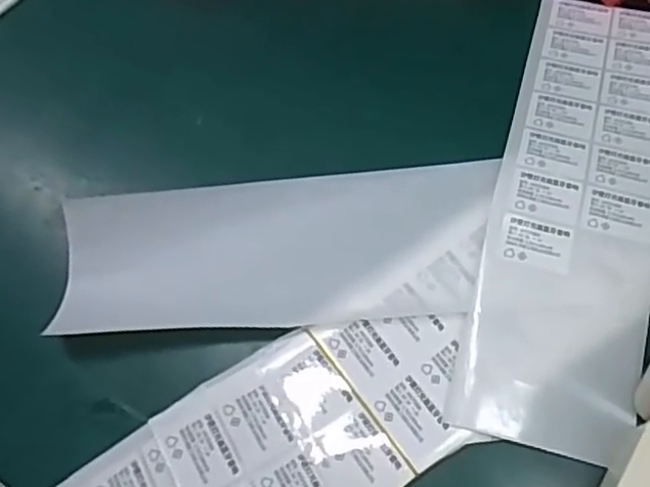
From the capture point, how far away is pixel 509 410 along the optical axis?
12.94 inches

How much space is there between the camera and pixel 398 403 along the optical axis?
34.6 centimetres

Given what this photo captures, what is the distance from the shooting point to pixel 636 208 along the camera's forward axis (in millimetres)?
359

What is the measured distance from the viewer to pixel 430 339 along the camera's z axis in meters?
0.357

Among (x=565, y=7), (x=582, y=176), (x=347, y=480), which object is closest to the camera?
(x=347, y=480)

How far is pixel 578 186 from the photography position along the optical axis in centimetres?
36.7

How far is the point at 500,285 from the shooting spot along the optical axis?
35.5 cm

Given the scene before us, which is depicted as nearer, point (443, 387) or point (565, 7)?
point (443, 387)

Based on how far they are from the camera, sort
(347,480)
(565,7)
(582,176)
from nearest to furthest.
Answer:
(347,480), (582,176), (565,7)

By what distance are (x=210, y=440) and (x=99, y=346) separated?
91 mm

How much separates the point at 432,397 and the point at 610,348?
3.77 inches

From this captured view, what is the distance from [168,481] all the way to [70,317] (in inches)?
4.37

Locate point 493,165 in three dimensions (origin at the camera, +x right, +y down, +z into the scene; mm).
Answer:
(100, -46, 383)

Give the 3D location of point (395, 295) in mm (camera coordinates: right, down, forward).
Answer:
(40, 28, 370)

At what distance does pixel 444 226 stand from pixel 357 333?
0.259ft

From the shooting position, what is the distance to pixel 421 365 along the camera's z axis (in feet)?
1.154

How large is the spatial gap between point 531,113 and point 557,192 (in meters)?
0.058

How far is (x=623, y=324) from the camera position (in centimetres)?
33.5

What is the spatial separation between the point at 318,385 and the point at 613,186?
200mm

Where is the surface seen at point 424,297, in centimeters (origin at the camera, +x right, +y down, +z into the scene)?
(5.5, 2.9, 36.5)

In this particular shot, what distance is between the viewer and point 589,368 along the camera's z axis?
0.327 meters

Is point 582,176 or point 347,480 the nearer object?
point 347,480
